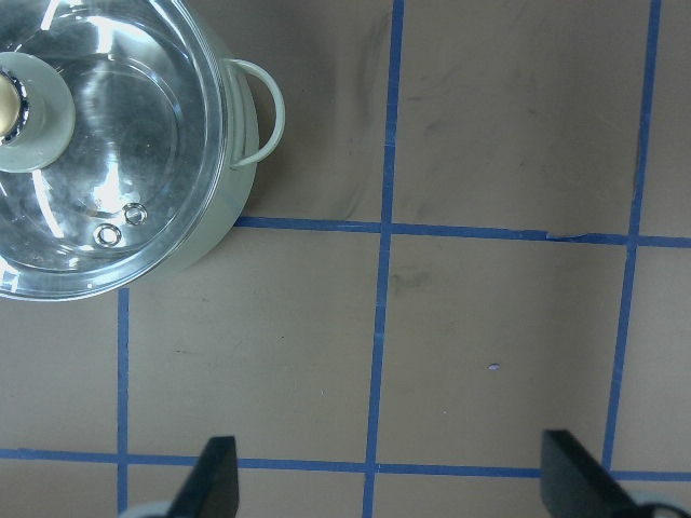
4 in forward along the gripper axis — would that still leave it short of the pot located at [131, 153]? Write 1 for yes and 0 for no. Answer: 1
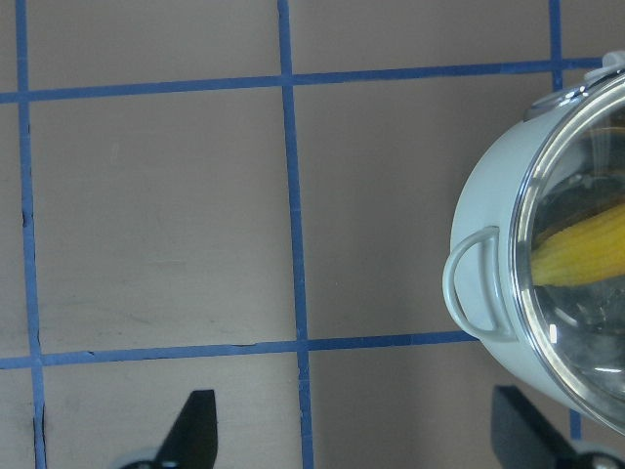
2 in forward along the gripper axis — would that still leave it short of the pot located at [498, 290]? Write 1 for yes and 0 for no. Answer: 1
